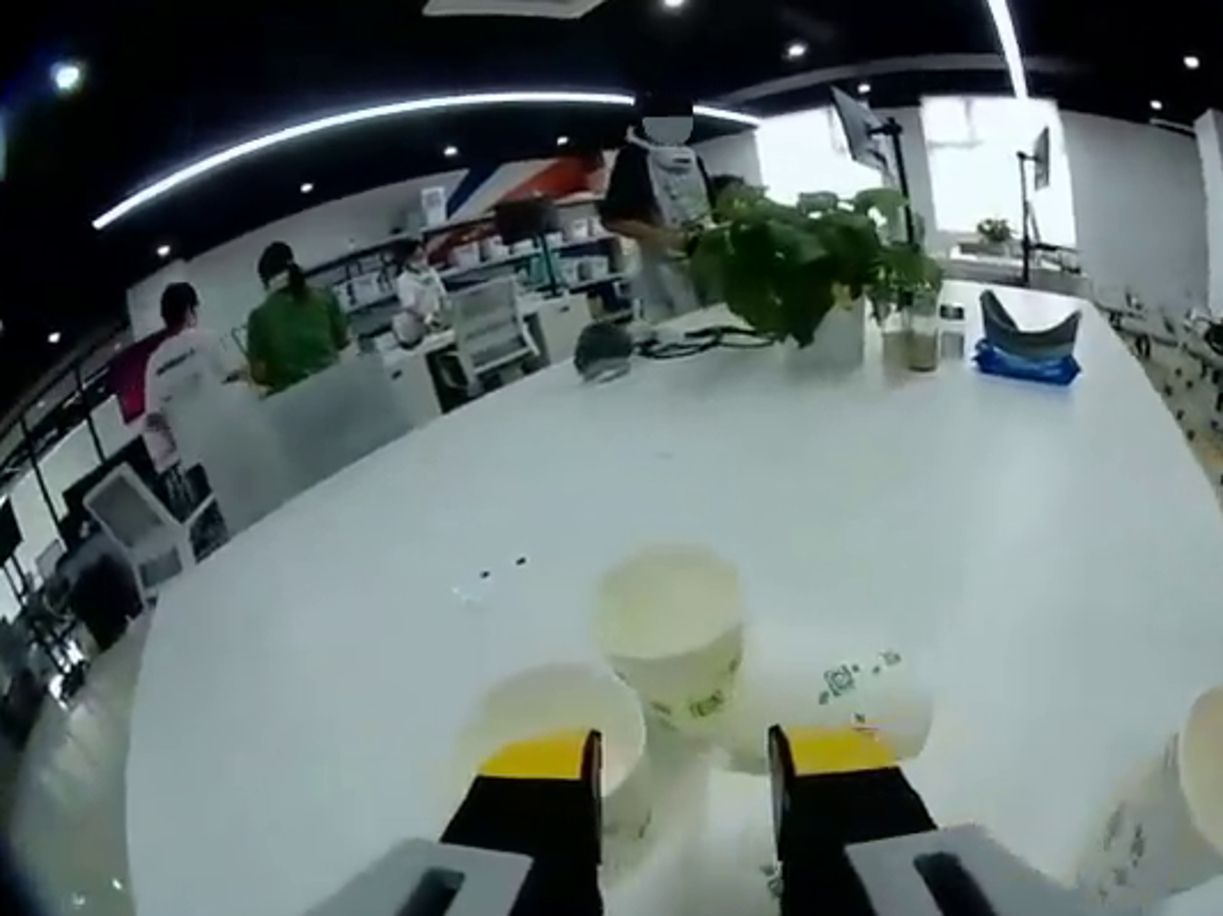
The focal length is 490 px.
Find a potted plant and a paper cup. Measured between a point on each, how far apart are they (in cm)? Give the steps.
Potted plant: pixel (797, 267), depth ≈ 58.1 cm
Paper cup: pixel (671, 607), depth ≈ 20.8 cm
Difference in the image plane ≈ 39.4 cm
Depth difference = 58.1 − 20.8 = 37.3 cm
Total distance = √(difference in the image plane² + depth difference²) = √(39.4² + 37.3²) = 54.3 cm
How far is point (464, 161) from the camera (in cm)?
423.4
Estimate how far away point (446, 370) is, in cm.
262.3
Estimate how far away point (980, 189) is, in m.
3.670
